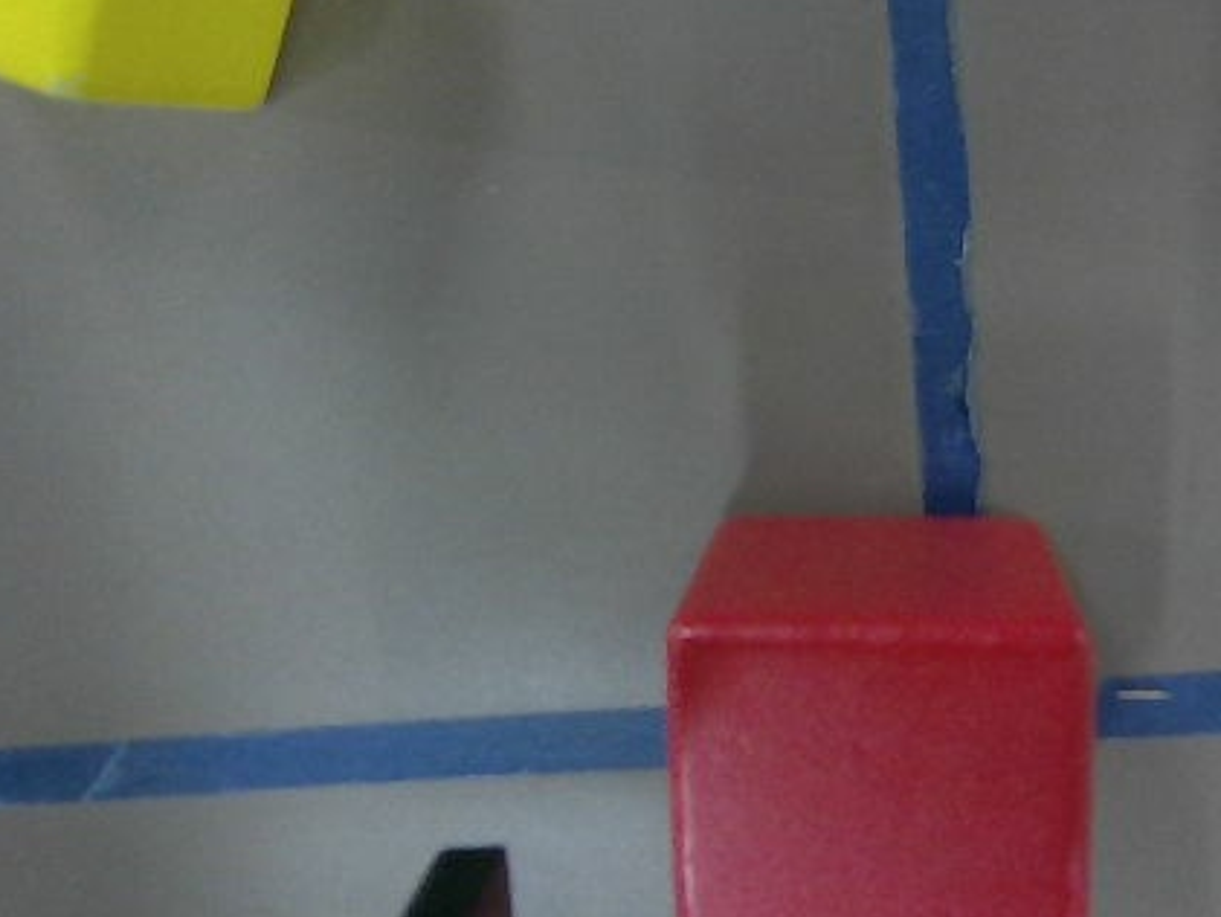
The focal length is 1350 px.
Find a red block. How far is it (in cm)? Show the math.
Pixel: (880, 674)
Edge pixels: (671, 766), (1089, 766)
Apparent size = 1089 - 671 = 418 px
Physical size ≈ 4.9 cm
Distance = focal length · physical size / apparent size = 1350 · 4.9 / 418 = 15.8 cm
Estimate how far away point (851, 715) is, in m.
0.157
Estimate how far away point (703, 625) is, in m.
0.159
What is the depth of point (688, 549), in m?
0.204
